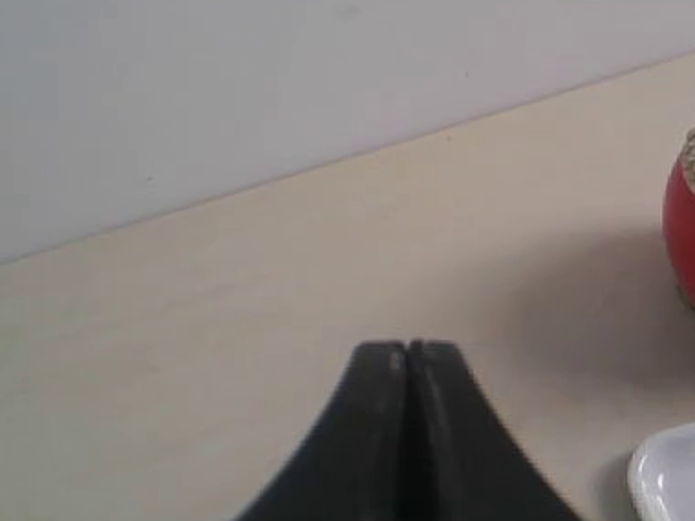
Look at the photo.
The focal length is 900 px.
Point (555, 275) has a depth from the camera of 58.0 cm.
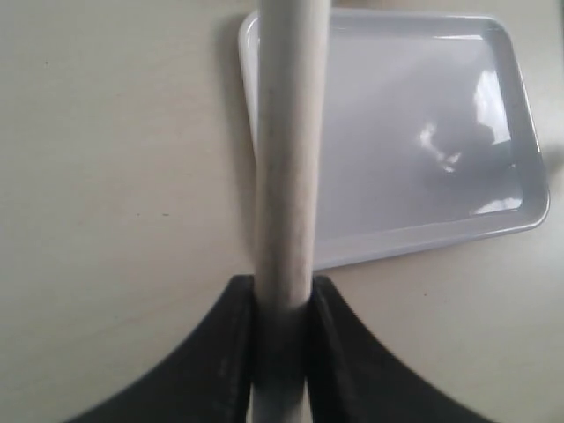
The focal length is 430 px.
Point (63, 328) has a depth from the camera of 25.6 cm.
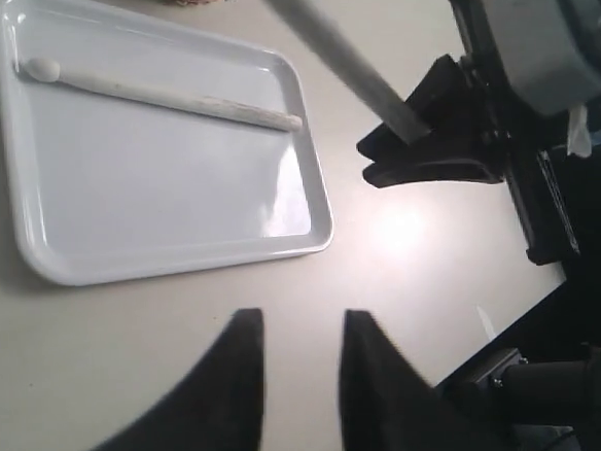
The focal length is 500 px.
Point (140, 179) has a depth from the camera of 35.1 cm.
